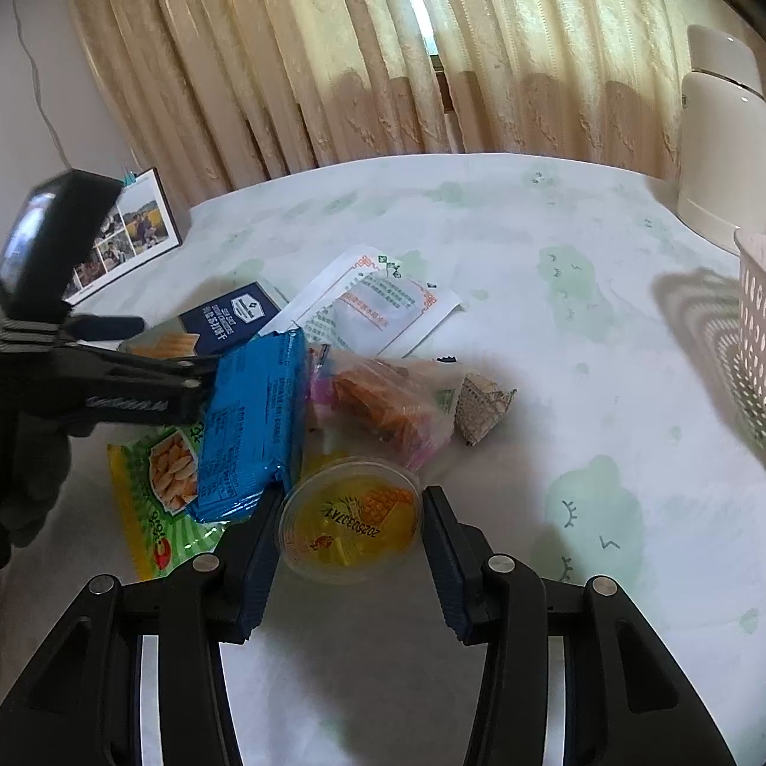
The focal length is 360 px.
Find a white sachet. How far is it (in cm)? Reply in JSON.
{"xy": [374, 307], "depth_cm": 18.7}
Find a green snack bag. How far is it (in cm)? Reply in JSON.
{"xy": [150, 472], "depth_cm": 15.7}
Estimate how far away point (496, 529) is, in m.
0.116
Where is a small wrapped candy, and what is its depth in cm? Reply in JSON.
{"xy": [483, 407], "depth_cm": 13.8}
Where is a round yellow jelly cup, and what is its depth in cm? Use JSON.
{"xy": [350, 519], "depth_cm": 10.7}
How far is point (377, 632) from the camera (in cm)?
10.3
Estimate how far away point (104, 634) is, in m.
0.046
